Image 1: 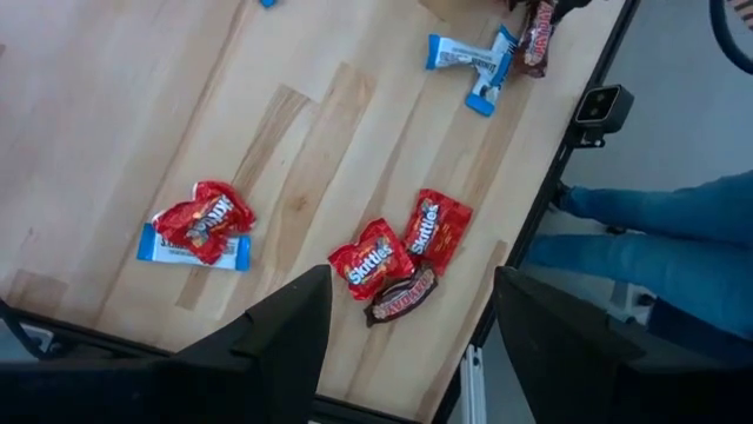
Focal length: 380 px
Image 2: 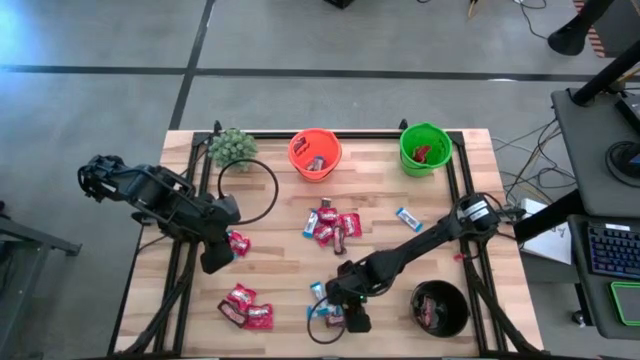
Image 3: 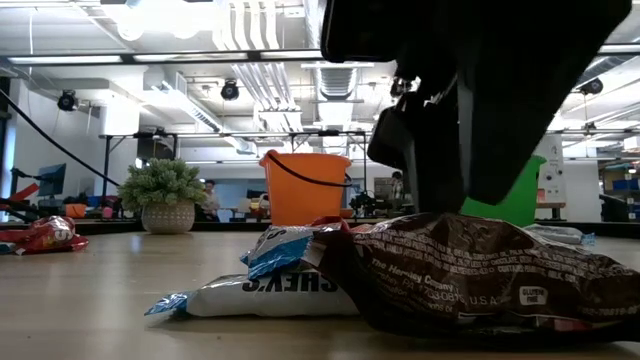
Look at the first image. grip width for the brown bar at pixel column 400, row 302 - 1.3 inches
